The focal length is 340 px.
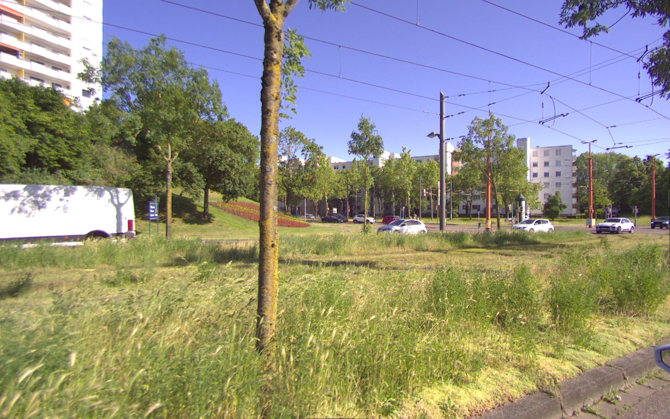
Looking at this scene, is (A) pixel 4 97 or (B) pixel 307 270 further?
(A) pixel 4 97

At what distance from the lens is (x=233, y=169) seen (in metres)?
28.3

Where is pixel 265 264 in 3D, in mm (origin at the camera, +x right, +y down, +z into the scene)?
(-1678, 1165, 7987)

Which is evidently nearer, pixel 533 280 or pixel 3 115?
pixel 533 280

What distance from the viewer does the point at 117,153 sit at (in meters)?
29.8

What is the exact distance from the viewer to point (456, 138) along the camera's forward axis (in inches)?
916

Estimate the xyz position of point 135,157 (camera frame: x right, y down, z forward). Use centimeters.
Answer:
(-1889, -485, 3205)

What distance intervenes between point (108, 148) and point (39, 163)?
477cm

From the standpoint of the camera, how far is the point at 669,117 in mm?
6970

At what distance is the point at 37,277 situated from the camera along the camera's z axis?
628 cm

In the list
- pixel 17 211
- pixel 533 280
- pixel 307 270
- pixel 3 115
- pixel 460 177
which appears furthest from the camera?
pixel 460 177

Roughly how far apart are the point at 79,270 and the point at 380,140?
13.5 m

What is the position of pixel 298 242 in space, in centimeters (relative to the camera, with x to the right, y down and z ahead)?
(-133, 101, 1175)

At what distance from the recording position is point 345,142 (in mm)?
16926

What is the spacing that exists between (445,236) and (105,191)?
46.0 ft

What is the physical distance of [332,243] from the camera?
40.1ft

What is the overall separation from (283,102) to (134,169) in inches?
1231

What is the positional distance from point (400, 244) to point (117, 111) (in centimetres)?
1064

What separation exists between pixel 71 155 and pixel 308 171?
23683 millimetres

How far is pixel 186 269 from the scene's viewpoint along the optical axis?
737cm

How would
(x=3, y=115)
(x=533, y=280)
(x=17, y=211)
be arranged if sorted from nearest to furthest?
(x=533, y=280) < (x=17, y=211) < (x=3, y=115)

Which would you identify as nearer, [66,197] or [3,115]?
[66,197]

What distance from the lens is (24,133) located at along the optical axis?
23.1m
